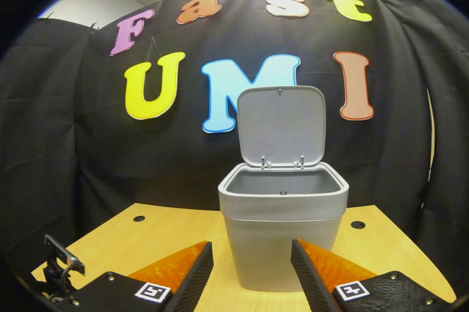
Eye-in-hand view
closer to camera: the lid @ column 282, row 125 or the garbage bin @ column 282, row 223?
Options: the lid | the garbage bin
the garbage bin
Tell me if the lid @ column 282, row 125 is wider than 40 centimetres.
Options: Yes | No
No
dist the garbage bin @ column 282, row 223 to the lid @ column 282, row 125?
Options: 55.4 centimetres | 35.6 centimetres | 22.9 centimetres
22.9 centimetres
